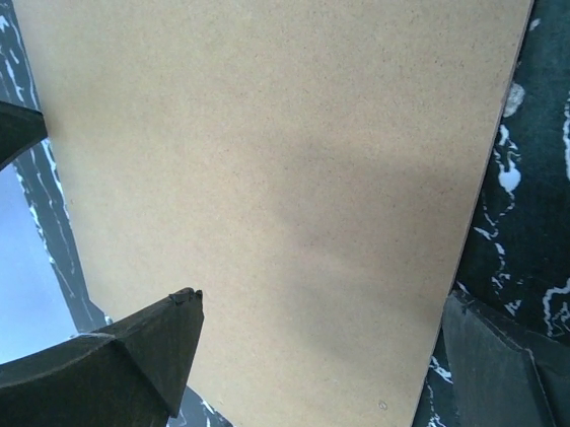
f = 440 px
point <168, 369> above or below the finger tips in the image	Below.
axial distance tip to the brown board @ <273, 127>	65 mm.
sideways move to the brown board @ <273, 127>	Left: 18 mm.
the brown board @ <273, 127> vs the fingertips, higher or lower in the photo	Higher.
